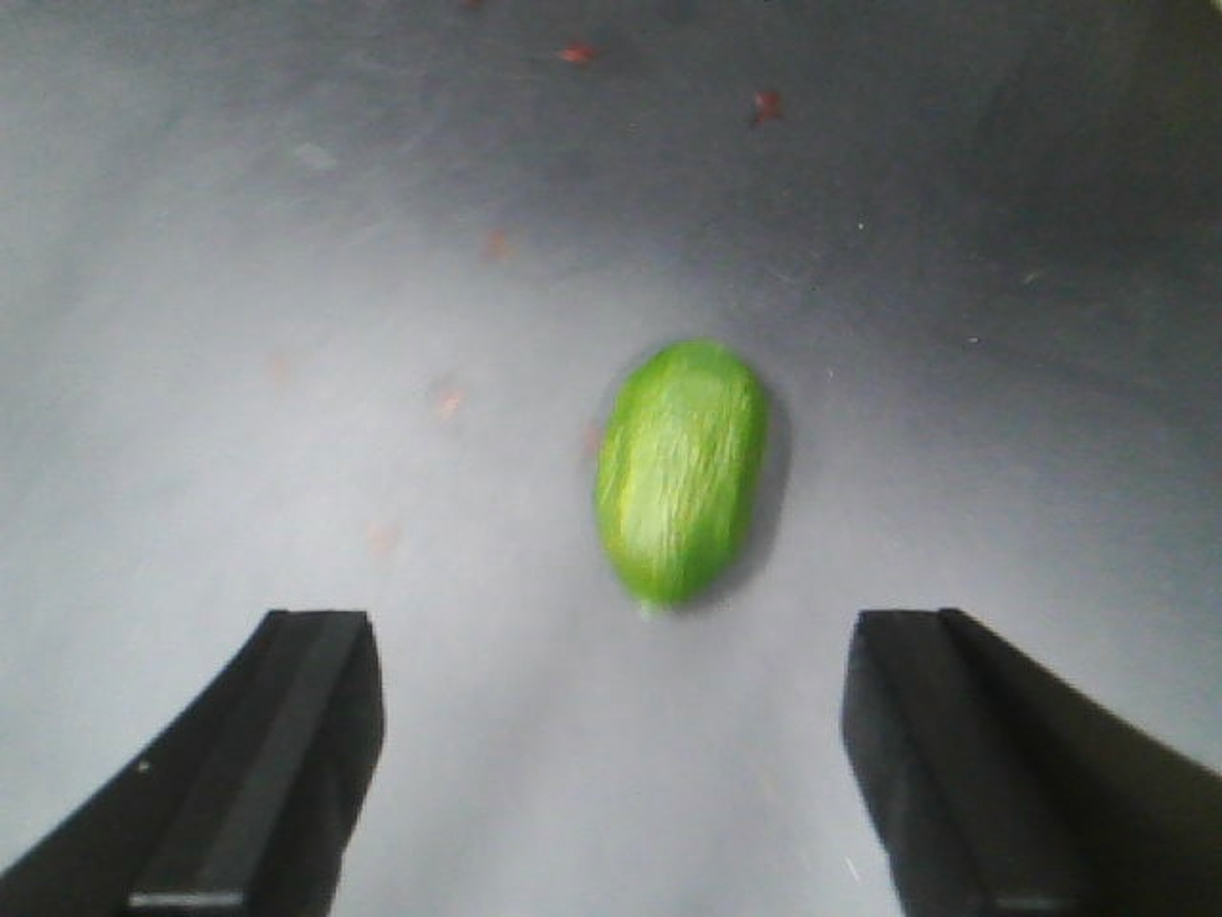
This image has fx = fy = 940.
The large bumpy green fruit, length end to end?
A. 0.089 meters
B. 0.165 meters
A
